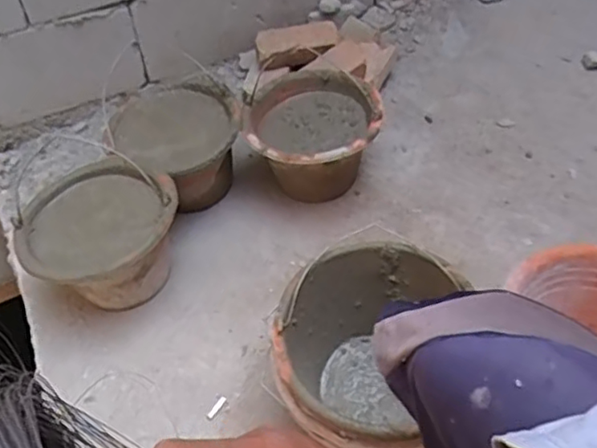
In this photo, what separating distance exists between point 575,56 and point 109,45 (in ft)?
3.441

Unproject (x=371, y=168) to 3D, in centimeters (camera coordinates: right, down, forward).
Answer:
(14.5, -11.0, 121.8)

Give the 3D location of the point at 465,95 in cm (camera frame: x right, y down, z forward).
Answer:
(37.0, -28.4, 137.1)

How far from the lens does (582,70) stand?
139.4cm

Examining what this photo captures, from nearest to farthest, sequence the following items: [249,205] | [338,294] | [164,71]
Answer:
[338,294]
[249,205]
[164,71]

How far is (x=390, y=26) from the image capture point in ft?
5.080

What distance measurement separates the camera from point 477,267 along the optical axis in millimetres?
1040

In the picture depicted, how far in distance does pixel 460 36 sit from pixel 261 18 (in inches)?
19.45

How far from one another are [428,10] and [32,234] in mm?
1103

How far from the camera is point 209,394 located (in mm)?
914

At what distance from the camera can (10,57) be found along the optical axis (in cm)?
123.1

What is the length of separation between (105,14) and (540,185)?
929 millimetres

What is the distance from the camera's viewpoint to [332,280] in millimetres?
820

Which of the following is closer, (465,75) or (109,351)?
(109,351)

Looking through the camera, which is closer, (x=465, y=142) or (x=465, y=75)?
(x=465, y=142)

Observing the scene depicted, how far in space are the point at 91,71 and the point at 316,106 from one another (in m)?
0.513

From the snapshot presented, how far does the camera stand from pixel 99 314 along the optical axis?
1.038 m

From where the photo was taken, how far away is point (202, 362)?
94.9cm

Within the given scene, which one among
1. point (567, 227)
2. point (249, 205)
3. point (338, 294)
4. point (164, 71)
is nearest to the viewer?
point (338, 294)

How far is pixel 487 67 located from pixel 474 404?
1.170 metres

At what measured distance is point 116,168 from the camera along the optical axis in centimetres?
106.9

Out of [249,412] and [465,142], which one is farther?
[465,142]

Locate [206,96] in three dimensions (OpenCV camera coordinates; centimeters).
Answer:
(-17.4, -24.1, 117.1)
